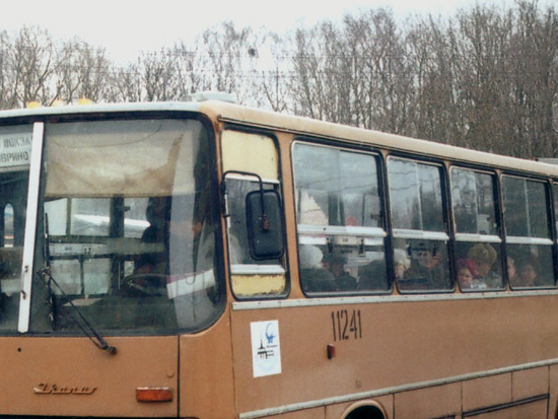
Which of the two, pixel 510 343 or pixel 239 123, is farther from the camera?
pixel 510 343

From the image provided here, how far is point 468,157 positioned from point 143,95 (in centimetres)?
3846

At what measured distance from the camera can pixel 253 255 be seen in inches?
300

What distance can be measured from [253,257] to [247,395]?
0.77m

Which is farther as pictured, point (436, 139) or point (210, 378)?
point (436, 139)

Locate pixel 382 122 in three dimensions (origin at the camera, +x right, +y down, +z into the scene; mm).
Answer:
(4051, -3397, 53398)

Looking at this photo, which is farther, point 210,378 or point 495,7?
point 495,7

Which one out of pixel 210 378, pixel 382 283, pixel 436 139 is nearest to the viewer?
pixel 210 378

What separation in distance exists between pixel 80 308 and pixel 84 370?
347 mm

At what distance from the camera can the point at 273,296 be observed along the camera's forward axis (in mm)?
7967

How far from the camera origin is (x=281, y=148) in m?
8.36

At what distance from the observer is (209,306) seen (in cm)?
739

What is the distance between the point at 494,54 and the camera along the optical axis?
55.0m

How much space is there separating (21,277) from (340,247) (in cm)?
223

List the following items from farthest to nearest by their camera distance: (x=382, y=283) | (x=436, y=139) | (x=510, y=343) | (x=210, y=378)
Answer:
1. (x=436, y=139)
2. (x=510, y=343)
3. (x=382, y=283)
4. (x=210, y=378)

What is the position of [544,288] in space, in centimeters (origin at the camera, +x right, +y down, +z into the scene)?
(244, 73, 1257)

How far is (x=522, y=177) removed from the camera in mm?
12387

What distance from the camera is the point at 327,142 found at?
8911 mm

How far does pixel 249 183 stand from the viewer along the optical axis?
26.0 feet

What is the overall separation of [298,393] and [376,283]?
143 cm

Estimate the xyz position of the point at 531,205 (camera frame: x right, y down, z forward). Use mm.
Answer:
(2311, -37, 12545)

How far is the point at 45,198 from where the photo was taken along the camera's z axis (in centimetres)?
761

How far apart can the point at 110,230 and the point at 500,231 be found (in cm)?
505
